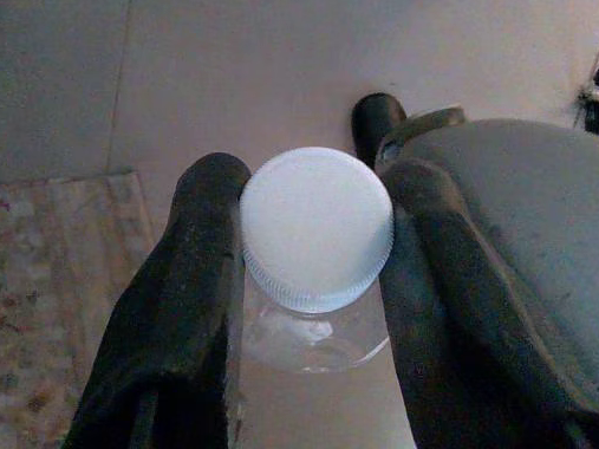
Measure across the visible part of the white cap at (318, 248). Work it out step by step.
Real size: about 3.0 cm
Edges: (312, 148), (323, 311)
Apparent size = sqrt((323 - 312)^2 + (311 - 148)^2) = 163 px
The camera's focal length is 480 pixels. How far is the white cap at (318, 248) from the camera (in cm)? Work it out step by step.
Distance from the camera = focal length * real size / apparent size = 480 * 3.0 / 163 = 8.8 cm
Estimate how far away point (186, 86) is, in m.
0.635
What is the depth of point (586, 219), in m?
0.115
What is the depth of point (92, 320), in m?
0.705
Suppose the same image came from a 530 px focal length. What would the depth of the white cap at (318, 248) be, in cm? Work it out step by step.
Distance from the camera = focal length * real size / apparent size = 530 * 3.0 / 163 = 9.8 cm
